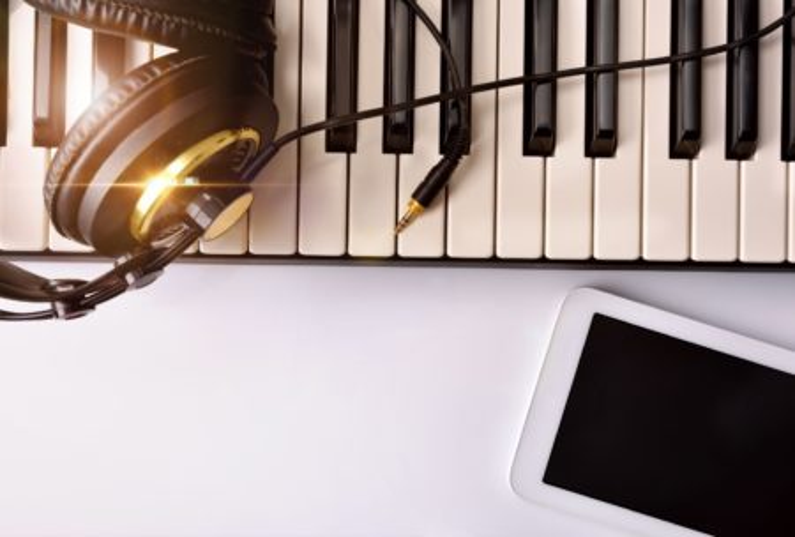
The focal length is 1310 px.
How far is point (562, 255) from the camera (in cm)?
63.9
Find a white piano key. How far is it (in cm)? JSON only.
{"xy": [76, 105], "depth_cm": 62.2}
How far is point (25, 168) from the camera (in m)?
0.623
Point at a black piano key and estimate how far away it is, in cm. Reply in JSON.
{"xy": [50, 80], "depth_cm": 61.7}
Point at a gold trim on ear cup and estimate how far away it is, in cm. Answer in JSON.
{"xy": [184, 179], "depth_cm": 56.3}
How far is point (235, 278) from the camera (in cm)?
68.9
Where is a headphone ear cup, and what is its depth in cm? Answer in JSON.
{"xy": [151, 140], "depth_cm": 54.9}
